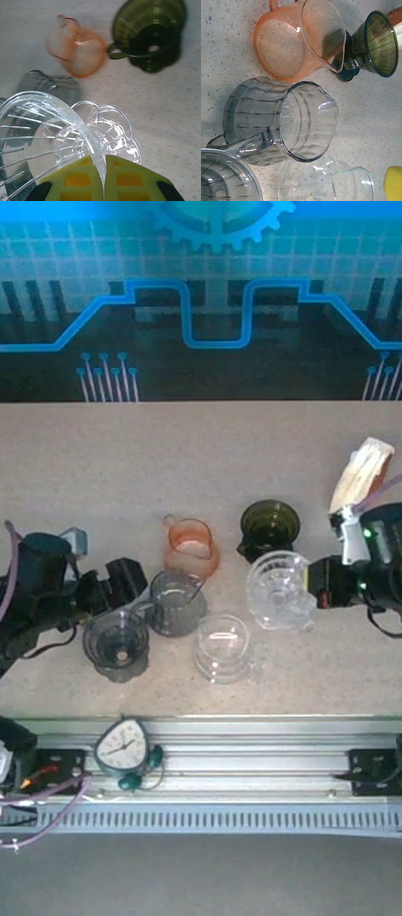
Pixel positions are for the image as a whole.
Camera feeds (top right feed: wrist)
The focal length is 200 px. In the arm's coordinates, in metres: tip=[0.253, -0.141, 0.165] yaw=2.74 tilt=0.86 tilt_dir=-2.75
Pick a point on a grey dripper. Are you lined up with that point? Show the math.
Grey dripper: at (220, 191)
Going straight down, the gripper lands at: (222, 154)
Error right in the image ≈ 0.012 m
Error up in the image ≈ -0.037 m
Image right, in the arm's axes = (cos(yaw), sin(yaw)) = (cos(2.74), sin(2.74)) = (-0.920, 0.391)
Image up, in the arm's axes = (-sin(yaw), cos(yaw)) = (-0.391, -0.920)
Move = error right * image right + error up * image up = 0.012 * (-0.920, 0.391) + (-0.037) * (-0.391, -0.920) = (0.003, 0.039) m
Goal = tip + move = (0.253, -0.141) + (0.003, 0.039) = (0.256, -0.102) m
Distance to move = sqrt(0.003^2 + 0.039^2) = 0.039 m
Lined up (within 0.02 m)? 0.039 >= 0.02, so no
